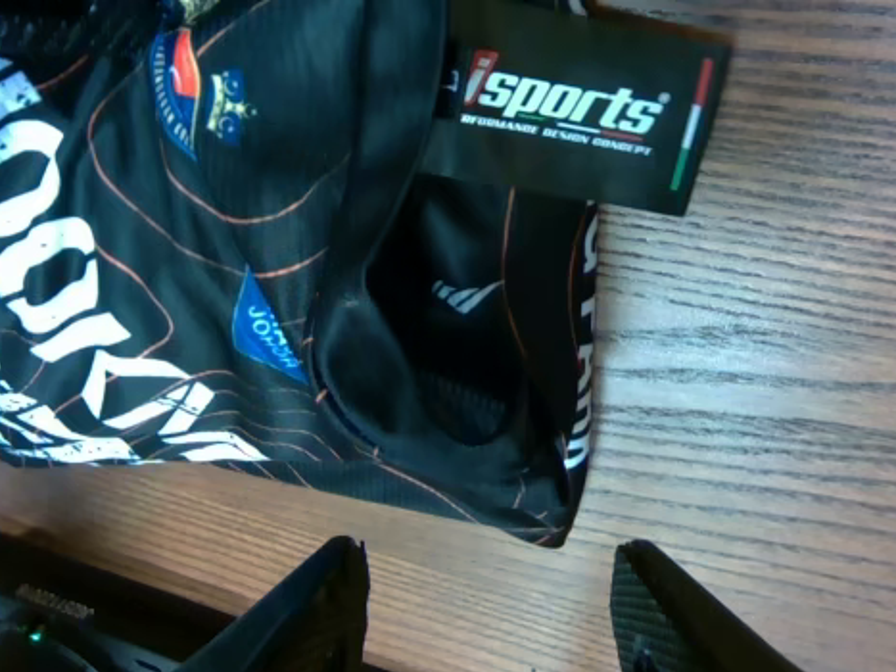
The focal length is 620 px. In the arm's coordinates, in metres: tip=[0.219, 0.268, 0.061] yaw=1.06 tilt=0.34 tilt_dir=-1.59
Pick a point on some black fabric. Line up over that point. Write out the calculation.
Black fabric: at (183, 265)
Going straight down, the gripper lands at: (566, 355)
Error right in the picture ≈ -0.084 m
Error up in the picture ≈ 0.019 m
Picture right, in the arm's axes = (cos(yaw), sin(yaw)) = (cos(1.06), sin(1.06)) = (0.489, 0.872)
Picture up, in the arm's axes = (-sin(yaw), cos(yaw)) = (-0.872, 0.489)
Move = error right × picture right + error up × picture up = -0.084 × (0.489, 0.872) + 0.019 × (-0.872, 0.489) = (-0.058, -0.064) m
New position = tip + move = (0.219, 0.268) + (-0.058, -0.064) = (0.161, 0.204) m
Length of the move = √((-0.058)² + (-0.064)²) = 0.086 m
Lined up before moving (within 0.02 m)? 0.086 ≥ 0.02, so no
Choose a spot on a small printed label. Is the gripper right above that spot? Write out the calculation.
Small printed label: at (259, 342)
Going straight down, the gripper lands at: (566, 355)
Error right in the picture ≈ -0.069 m
Error up in the picture ≈ 0.001 m
Picture right, in the arm's axes = (cos(yaw), sin(yaw)) = (cos(1.06), sin(1.06)) = (0.489, 0.872)
Picture up, in the arm's axes = (-sin(yaw), cos(yaw)) = (-0.872, 0.489)
Move = error right × picture right + error up × picture up = -0.069 × (0.489, 0.872) + 0.001 × (-0.872, 0.489) = (-0.035, -0.060) m
New position = tip + move = (0.219, 0.268) + (-0.035, -0.060) = (0.184, 0.208) m
Length of the move = √((-0.035)² + (-0.060)²) = 0.069 m
Lined up (within 0.02 m)? 0.069 ≥ 0.02, so no
